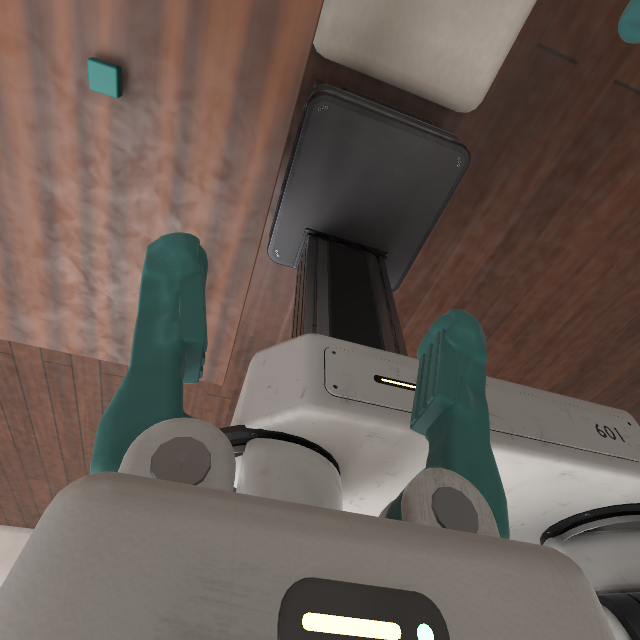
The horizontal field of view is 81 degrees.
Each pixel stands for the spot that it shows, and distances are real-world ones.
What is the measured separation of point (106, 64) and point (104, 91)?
0.075 ft

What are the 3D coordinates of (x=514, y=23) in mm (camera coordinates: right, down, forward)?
(435, -664, 842)

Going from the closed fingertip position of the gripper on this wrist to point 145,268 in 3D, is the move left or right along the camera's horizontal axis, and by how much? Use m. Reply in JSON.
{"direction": "left", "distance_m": 0.045}

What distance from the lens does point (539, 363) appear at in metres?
1.68

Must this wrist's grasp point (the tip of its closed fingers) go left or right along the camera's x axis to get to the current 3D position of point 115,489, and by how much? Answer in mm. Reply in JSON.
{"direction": "left", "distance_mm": 24}

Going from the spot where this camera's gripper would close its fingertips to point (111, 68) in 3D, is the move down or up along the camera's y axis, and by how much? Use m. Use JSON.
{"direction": "up", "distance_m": 0.221}

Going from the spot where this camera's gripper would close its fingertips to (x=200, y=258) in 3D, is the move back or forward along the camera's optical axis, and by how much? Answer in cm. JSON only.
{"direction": "back", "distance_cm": 1.8}

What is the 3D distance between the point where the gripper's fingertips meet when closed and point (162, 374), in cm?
6.0

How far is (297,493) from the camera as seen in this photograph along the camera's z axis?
0.785ft

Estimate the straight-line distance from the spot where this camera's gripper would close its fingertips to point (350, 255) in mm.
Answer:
873

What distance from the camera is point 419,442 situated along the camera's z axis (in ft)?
0.91

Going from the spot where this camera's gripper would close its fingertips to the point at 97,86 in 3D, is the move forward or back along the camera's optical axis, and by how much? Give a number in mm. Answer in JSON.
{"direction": "forward", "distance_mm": 227}

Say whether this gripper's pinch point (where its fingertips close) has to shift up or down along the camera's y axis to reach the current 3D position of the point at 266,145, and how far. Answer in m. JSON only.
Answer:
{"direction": "up", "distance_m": 0.176}

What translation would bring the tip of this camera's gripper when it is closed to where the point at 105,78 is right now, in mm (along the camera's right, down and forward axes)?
(-198, -215, 223)

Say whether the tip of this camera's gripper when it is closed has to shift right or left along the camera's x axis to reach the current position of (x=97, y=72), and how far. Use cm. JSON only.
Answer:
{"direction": "left", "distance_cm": 20.3}

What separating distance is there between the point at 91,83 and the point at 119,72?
28mm

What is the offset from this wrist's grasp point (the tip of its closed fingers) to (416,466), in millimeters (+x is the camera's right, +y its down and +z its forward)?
(76, 123, 175)

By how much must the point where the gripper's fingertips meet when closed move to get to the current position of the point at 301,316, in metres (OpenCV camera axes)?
(-0.038, 0.000, 0.640)

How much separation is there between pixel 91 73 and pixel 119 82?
0.02 metres

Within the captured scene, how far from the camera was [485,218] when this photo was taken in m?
1.24
